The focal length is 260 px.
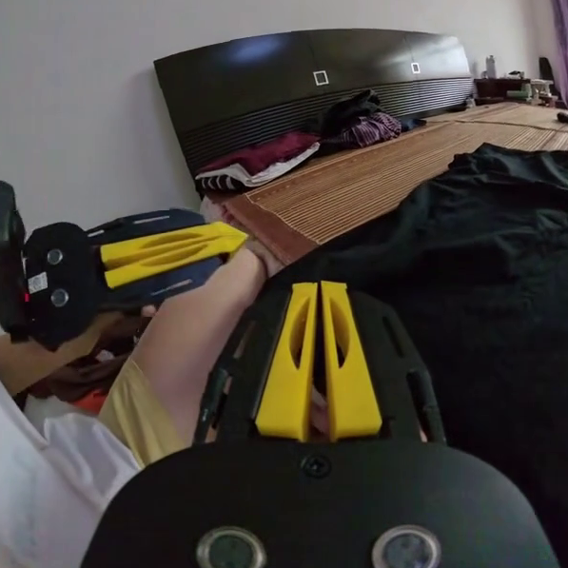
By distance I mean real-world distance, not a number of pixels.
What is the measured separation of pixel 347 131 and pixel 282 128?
44.9 centimetres

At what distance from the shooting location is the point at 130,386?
1.072 ft

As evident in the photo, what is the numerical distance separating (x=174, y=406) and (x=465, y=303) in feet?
1.238

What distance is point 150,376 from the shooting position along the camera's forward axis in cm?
34.2

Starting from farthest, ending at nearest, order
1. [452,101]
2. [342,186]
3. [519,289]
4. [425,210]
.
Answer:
[452,101] → [342,186] → [425,210] → [519,289]

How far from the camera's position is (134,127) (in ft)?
3.701

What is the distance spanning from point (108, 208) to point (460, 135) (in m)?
1.762

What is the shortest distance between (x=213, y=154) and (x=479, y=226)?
1.288 meters

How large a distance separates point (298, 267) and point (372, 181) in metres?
0.400

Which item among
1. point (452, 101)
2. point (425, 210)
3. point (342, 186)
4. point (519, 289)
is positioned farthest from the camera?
point (452, 101)

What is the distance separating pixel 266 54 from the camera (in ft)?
3.650

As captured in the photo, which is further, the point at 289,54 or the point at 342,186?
the point at 289,54

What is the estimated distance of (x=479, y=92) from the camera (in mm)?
1737

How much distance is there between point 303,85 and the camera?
1.248 meters

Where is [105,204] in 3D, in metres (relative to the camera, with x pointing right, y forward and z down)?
(-0.998, 1.253, -0.401)

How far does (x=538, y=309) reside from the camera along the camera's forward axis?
7.91 inches

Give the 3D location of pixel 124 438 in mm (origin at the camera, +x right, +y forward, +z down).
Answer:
(-205, 278, 197)

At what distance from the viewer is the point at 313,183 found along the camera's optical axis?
76.1 centimetres

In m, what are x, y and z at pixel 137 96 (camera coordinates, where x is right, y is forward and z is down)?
(-0.796, 1.053, -0.922)

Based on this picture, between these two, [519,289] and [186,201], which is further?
[186,201]

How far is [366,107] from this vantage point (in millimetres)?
1040

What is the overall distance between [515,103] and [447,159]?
194.5cm

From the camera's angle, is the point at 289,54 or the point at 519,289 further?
the point at 289,54
